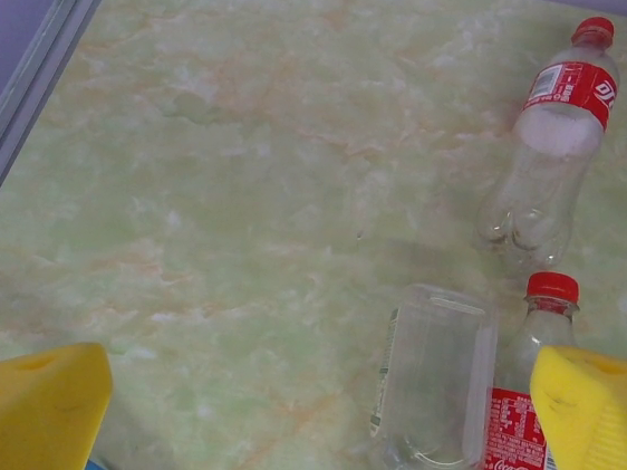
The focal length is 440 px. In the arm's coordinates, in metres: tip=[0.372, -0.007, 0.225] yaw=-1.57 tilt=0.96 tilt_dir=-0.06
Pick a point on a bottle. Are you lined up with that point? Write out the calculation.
Bottle: pixel (523, 221)
Going straight down, the gripper lands at: (290, 385)
Error right in the image ~ 0.149 m
Error up in the image ~ 0.100 m
Image right, in the arm's axes = (cos(yaw), sin(yaw)) = (cos(-1.57), sin(-1.57)) = (0.001, -1.000)
Image up, in the arm's axes = (-sin(yaw), cos(yaw)) = (1.000, 0.001)
Move = error right * image right + error up * image up = 0.149 * (0.001, -1.000) + 0.100 * (1.000, 0.001) = (0.100, -0.149) m
New position = tip + move = (0.372, -0.007) + (0.100, -0.149) = (0.472, -0.156) m
Length of the move = sqrt(0.100**2 + (-0.149)**2) = 0.179 m
Lined up (within 0.02 m)? 0.179 >= 0.02, so no
